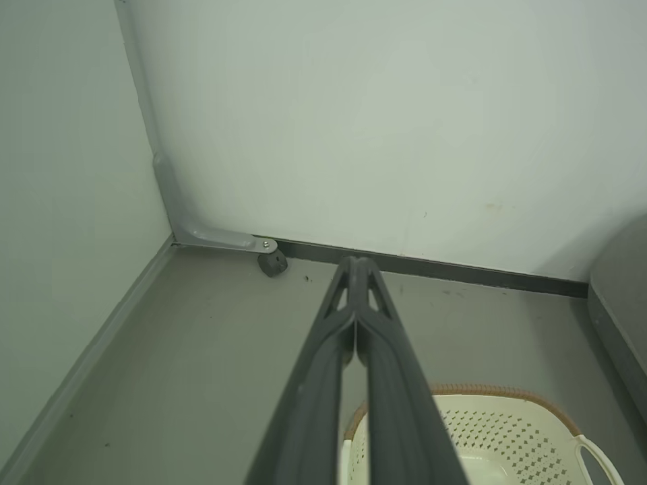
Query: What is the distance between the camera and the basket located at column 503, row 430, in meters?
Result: 0.412
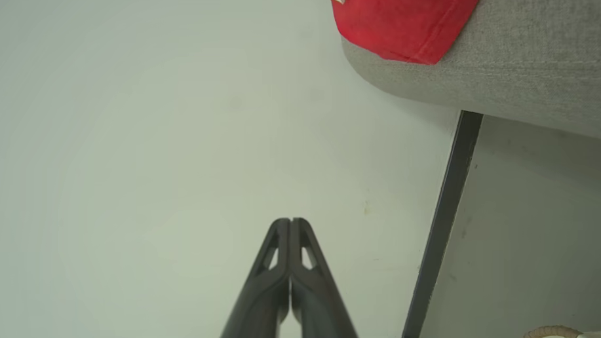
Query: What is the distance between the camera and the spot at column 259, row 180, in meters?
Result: 0.593
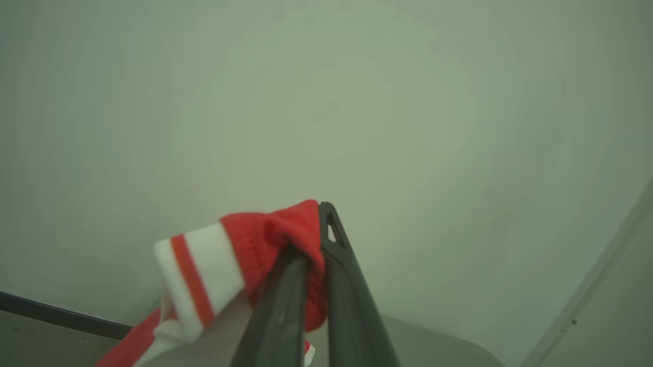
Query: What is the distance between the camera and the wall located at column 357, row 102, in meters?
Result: 0.588
